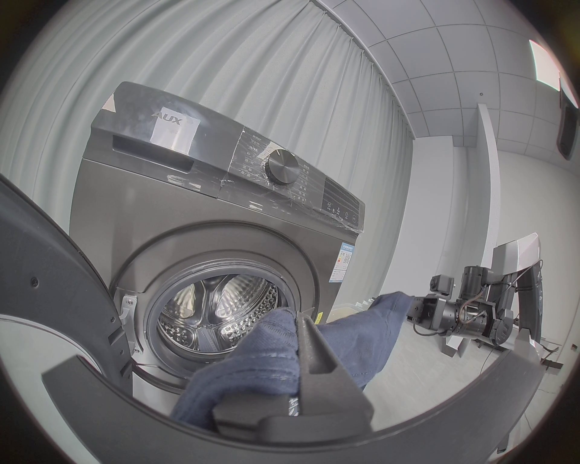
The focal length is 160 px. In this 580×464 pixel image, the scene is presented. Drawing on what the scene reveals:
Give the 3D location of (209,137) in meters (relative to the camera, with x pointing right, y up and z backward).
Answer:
(-0.110, 0.129, -0.182)

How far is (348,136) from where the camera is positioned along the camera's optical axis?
1.102m

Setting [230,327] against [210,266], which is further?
[230,327]

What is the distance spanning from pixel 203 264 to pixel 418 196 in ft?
9.411

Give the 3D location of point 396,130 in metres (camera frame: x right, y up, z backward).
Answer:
(1.472, 1.404, -1.666)

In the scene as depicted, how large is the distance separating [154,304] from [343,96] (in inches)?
63.63

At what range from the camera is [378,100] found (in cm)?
133.0

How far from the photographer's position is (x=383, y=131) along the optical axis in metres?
1.432

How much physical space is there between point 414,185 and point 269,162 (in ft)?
9.328

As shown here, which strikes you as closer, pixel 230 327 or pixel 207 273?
pixel 207 273

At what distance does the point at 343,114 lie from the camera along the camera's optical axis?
3.385ft

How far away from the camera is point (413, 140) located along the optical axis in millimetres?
2146

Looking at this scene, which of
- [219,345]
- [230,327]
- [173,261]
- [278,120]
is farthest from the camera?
[278,120]

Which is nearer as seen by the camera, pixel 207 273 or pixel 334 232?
pixel 207 273

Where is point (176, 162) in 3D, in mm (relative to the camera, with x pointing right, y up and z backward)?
(-148, 91, -169)

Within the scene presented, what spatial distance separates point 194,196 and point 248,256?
0.133 metres

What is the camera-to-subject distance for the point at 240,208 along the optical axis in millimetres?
231

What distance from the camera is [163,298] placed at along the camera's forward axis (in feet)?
0.629

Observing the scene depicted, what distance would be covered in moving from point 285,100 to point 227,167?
0.894m

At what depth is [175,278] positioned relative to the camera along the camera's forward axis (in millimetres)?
201

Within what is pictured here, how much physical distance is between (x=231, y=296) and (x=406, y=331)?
77.28 inches

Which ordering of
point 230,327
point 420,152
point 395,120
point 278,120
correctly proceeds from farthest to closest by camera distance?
point 420,152, point 395,120, point 278,120, point 230,327

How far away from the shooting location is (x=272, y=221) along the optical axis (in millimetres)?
267
